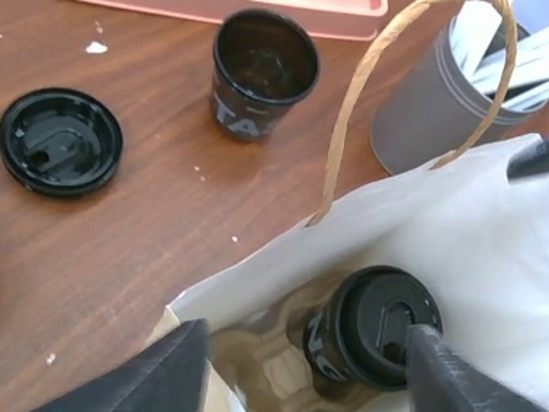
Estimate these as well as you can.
In the picture, is the paper bag located at [542, 314] further left or further right than the black coffee cup located at [265, 54]?
[1] left
[2] right
2
The location of the black lid located at [58, 134]: how do I move the paper bag located at [542, 314] there, using the camera's left/right, up/down and forward/back?
[1] 34.8cm left, then 13.0cm down, then 12.0cm forward
[2] 34.8cm left, then 13.0cm up, then 12.0cm forward
[3] 34.8cm right, then 13.0cm up, then 12.0cm forward
[4] 34.8cm right, then 13.0cm down, then 12.0cm forward
2
Please say whether the black coffee cup located at [265, 54] is narrow enough for gripper fingers that open to 5.6cm.
[1] Yes
[2] No
2
relative to the black coffee cup located at [265, 54], is the paper bag located at [542, 314] down or up in the photo
[1] down
[2] up
1
Does sliding the black coffee cup located at [265, 54] across to the paper bag located at [542, 314] bring it closer to the camera or take it farther from the camera?
[1] farther
[2] closer
2
